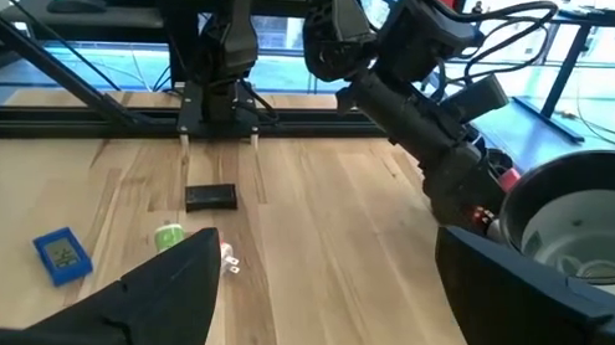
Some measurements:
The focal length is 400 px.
the point at 45,165 vs the point at 551,123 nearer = The point at 45,165.
the point at 276,168 vs the point at 575,45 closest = The point at 276,168.
the point at 344,240 or the point at 596,236 in front = The point at 596,236.
est. distance the point at 344,240 to the point at 45,165 = 40.2 centimeters.
the point at 143,73 depth from viewpoint = 252.0 centimeters.
